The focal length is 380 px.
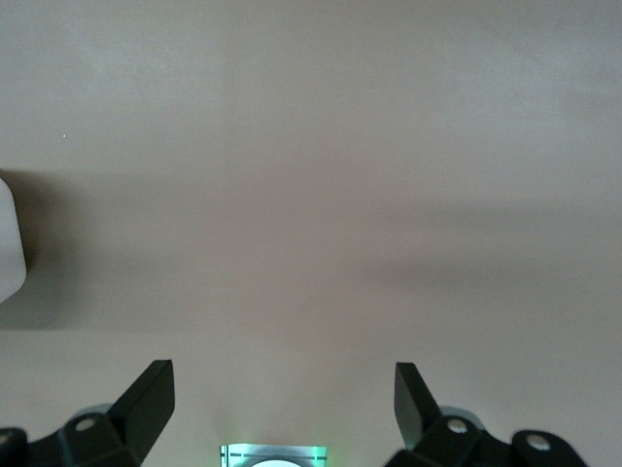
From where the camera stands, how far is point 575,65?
0.492m

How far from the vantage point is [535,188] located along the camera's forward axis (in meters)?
0.539

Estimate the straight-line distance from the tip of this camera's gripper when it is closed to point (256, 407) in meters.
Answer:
0.548

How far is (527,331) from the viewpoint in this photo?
606 mm

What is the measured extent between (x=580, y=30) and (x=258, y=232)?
19.84 inches

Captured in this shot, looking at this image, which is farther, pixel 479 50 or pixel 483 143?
pixel 483 143

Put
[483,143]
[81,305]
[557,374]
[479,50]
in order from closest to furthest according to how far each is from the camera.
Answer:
[479,50] < [483,143] < [81,305] < [557,374]

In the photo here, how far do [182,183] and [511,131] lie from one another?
0.466 metres

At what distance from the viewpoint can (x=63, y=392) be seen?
63.8cm

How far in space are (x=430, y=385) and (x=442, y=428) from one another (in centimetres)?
59.1

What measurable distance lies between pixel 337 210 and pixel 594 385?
1.773 feet

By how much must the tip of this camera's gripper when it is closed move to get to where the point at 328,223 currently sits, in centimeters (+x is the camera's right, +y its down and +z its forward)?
(3.3, -7.7, 38.9)

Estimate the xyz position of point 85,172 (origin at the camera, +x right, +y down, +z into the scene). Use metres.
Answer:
(-0.324, -0.088, 0.529)

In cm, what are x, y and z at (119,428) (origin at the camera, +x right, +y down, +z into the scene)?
(-6.1, 6.0, 11.6)

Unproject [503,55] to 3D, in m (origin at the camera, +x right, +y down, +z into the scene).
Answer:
(0.250, -0.235, 0.488)

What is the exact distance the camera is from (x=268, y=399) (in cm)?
64.4

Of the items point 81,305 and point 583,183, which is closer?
point 583,183

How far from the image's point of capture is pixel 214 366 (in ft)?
2.046

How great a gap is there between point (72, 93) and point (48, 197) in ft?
0.501

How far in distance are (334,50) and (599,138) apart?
387 mm

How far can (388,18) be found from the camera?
1.559ft

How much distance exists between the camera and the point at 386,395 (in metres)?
0.642

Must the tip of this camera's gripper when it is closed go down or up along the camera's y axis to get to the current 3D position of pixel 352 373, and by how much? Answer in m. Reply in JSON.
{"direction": "down", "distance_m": 0.171}

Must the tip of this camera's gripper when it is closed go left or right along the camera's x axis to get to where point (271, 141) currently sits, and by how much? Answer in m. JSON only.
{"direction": "left", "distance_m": 0.047}

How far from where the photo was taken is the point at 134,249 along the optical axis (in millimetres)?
563

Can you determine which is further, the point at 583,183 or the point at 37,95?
the point at 583,183

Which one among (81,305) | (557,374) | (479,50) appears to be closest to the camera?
(479,50)
